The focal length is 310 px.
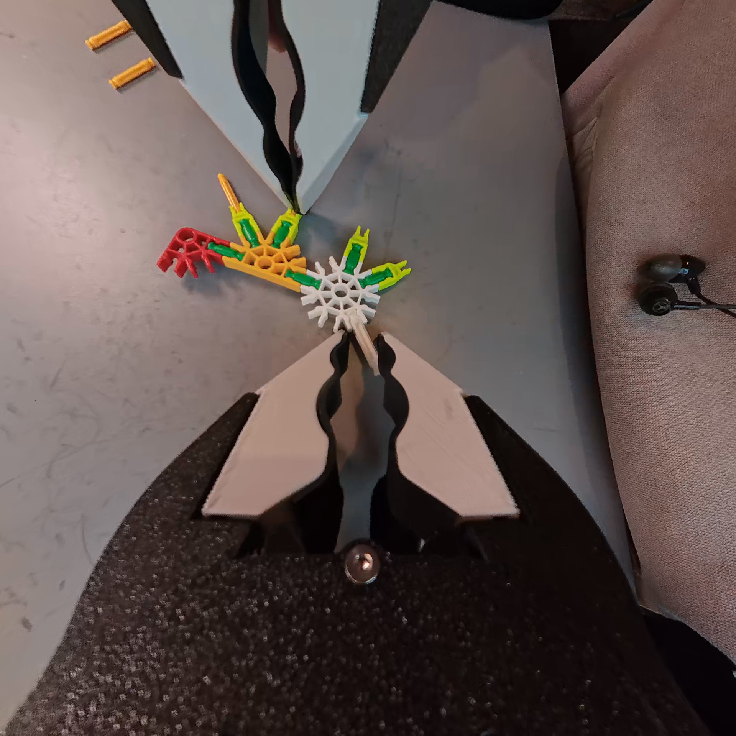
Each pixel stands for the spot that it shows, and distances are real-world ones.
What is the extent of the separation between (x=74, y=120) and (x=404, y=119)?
173 mm

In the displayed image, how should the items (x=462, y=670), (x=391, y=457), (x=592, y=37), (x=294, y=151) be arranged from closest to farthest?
(x=462, y=670) < (x=391, y=457) < (x=294, y=151) < (x=592, y=37)

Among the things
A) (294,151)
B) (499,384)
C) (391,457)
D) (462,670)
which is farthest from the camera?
(499,384)

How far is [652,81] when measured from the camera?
0.152 meters

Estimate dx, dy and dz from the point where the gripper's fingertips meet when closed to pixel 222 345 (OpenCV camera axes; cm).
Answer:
(-6.9, 0.4, -0.6)

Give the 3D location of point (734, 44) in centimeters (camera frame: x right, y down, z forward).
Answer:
(16.1, -14.3, 13.6)

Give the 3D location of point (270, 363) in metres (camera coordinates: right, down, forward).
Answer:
(-0.047, -0.002, 0.148)

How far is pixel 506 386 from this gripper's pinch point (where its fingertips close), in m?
0.077

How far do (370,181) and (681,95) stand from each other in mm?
150

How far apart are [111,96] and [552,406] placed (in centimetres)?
28.2

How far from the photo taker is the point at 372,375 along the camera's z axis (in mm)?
154

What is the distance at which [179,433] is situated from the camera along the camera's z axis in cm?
13.8

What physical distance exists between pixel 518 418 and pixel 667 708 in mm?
125

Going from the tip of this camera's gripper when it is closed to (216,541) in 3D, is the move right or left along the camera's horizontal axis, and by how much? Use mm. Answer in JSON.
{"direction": "left", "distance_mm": 29}

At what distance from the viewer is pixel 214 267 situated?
15.3 centimetres

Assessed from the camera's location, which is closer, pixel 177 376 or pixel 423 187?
pixel 177 376

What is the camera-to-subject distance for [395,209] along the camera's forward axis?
17.1 cm

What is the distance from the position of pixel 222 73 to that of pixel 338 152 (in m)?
0.042

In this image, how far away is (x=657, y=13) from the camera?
0.174 m

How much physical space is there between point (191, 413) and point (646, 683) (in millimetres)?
155

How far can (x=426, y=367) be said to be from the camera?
11.0 centimetres

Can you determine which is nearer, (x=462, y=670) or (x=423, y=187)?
(x=462, y=670)

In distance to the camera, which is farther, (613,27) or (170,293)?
(613,27)

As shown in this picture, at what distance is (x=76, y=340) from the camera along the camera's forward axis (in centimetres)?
13.9

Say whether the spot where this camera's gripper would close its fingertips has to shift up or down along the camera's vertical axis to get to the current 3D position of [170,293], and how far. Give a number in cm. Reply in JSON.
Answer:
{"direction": "up", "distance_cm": 2.2}

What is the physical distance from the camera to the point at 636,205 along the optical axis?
149 millimetres

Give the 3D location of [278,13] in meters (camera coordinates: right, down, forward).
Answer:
(-0.023, -0.092, 0.080)
